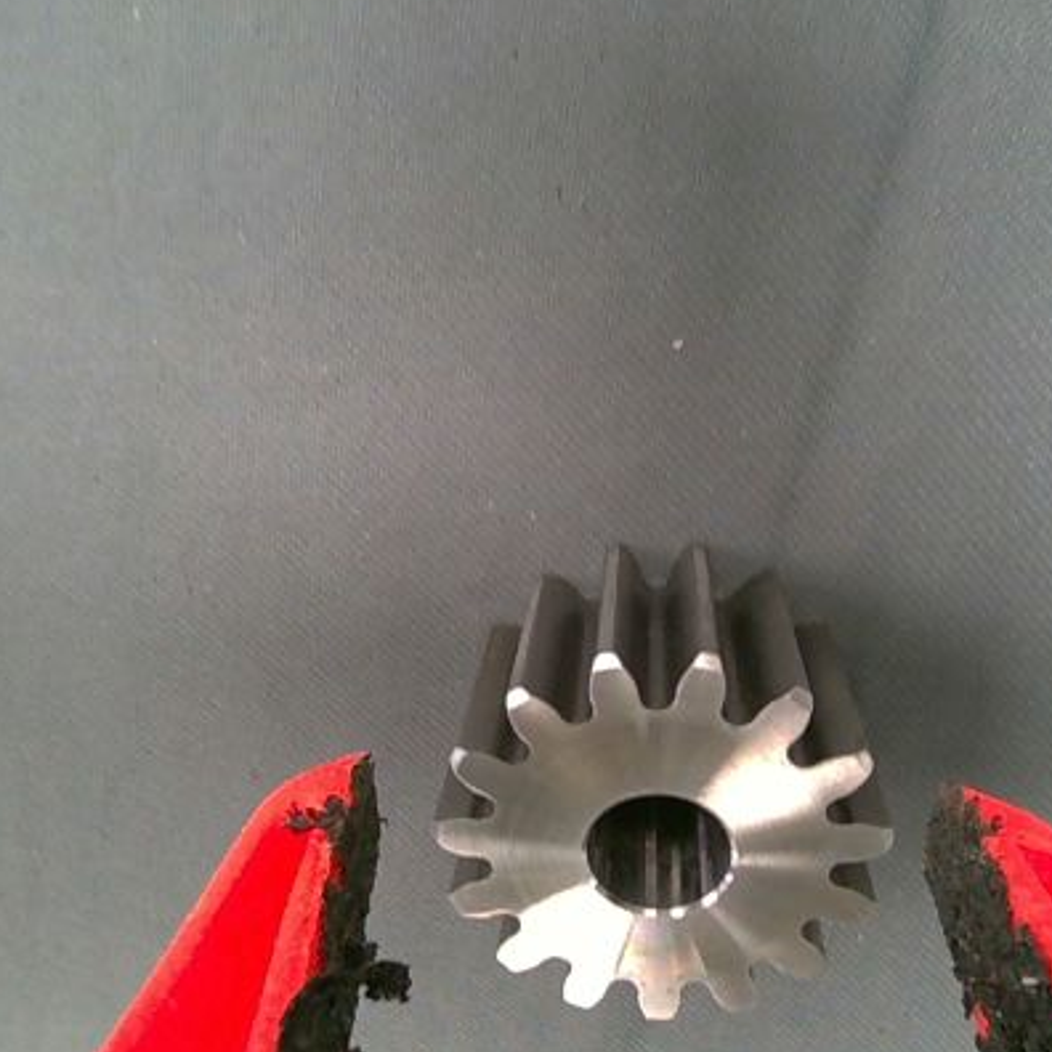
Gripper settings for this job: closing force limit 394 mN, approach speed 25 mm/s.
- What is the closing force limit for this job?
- 394 mN
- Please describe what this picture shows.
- A shiny metal gear with a round hole through its center sits between two red gripper fingers with worn black pads.
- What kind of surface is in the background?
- It is a plain, dark grey surface with a fine texture.
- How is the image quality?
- Fairly clear, slightly grainy, with bright glare on the metal
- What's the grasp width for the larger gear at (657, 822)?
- 4.3 cm
